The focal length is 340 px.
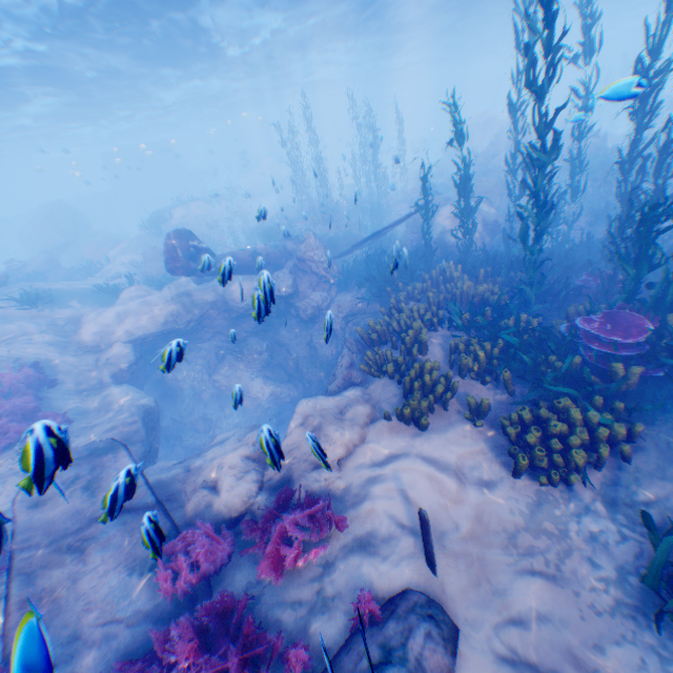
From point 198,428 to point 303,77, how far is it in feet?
132

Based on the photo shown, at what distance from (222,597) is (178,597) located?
3.53 ft

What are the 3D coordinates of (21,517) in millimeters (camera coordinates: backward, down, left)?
(-5598, 3017, 5239)

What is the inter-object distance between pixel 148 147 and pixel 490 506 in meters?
59.6

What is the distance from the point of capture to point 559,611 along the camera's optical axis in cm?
402

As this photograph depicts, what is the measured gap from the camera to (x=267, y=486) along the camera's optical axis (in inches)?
249

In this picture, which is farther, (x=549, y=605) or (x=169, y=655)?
(x=549, y=605)

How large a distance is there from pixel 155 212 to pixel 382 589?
34.2 meters

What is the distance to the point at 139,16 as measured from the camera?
55.8ft

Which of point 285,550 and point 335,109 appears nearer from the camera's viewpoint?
point 285,550

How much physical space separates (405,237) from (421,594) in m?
16.2

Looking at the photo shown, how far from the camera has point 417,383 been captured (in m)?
6.66

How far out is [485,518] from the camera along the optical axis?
4996mm

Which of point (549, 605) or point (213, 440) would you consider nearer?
point (549, 605)

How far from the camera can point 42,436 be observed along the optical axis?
2742 millimetres

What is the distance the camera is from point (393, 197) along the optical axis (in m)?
27.6

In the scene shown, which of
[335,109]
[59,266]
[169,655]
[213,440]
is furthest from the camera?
[335,109]

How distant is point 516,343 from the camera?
678cm

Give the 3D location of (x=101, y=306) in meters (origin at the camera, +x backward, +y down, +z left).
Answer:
(-16.53, -1.47, 11.55)

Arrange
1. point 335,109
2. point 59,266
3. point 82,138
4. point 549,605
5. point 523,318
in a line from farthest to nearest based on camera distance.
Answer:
point 335,109
point 82,138
point 59,266
point 523,318
point 549,605

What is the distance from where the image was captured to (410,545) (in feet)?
15.6

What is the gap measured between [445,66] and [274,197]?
33.6 meters

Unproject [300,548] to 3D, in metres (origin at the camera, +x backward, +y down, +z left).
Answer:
(-4.95, 3.11, 0.53)
